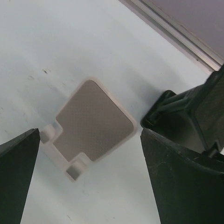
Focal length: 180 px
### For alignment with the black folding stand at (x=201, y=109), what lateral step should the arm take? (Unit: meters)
right by 0.096 m

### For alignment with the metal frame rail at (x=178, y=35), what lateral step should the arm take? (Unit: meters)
right by 0.152 m

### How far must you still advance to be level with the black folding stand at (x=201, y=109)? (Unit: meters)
0.019 m

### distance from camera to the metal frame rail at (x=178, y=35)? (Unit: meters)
0.314 m

